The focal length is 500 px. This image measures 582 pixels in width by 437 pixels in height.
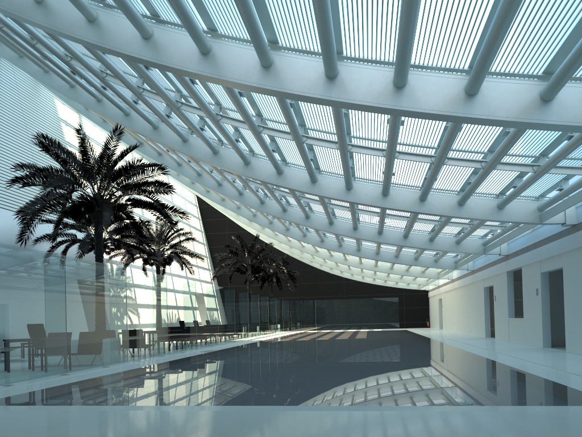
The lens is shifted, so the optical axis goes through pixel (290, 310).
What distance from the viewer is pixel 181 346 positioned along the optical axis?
17909 mm

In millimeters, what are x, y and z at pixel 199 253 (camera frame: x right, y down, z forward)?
(-7853, -4930, 42660)

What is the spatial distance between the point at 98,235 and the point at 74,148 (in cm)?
1407

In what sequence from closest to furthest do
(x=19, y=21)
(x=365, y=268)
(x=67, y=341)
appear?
(x=19, y=21), (x=67, y=341), (x=365, y=268)

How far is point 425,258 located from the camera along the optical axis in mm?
24530

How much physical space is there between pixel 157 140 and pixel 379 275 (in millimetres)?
25288

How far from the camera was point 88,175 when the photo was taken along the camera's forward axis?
13581 mm

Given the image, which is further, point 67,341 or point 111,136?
point 111,136

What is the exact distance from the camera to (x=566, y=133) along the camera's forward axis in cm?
838

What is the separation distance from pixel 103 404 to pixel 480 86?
21.8 ft

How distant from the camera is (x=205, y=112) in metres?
10.0

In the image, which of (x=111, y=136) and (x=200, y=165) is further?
(x=200, y=165)

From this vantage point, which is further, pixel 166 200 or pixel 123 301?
pixel 166 200

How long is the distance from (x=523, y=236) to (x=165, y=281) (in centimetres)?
1197

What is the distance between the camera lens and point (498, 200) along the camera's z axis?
40.8ft

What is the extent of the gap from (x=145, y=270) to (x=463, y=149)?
71.7ft

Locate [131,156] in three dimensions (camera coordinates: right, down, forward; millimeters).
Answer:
(-10709, -10300, 33168)

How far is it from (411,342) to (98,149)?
21.0m

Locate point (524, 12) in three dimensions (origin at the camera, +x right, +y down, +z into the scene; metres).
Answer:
(2.54, -3.24, 5.38)

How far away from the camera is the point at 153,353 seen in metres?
15.6

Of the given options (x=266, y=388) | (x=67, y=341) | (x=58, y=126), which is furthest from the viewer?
(x=58, y=126)

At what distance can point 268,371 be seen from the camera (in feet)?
35.3

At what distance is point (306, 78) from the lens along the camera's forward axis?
701 centimetres
